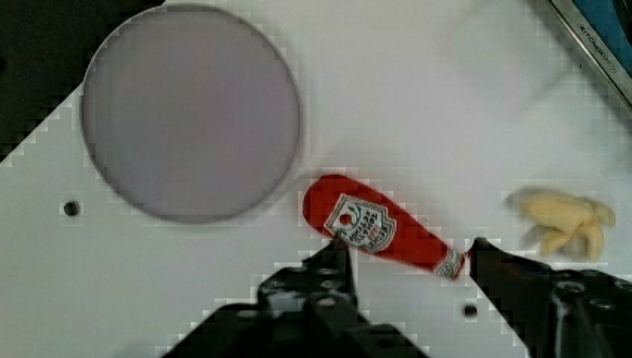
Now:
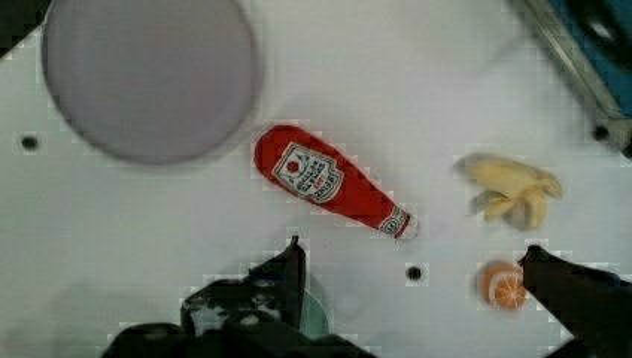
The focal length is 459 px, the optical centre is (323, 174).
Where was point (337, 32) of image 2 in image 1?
out of view
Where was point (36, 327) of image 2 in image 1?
out of view
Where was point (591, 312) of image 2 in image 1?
on the gripper
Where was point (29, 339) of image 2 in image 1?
out of view
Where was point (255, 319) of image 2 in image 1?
on the gripper
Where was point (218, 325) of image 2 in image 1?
on the gripper
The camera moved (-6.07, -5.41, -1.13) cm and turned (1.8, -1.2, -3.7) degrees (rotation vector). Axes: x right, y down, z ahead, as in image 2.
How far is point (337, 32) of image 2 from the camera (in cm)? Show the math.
Same point in image 1: out of view, so can't triangulate
Estimated depth ≈ 55.6 cm
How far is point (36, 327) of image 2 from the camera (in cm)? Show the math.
Same point in image 1: out of view, so can't triangulate
Estimated depth ≈ 52.7 cm
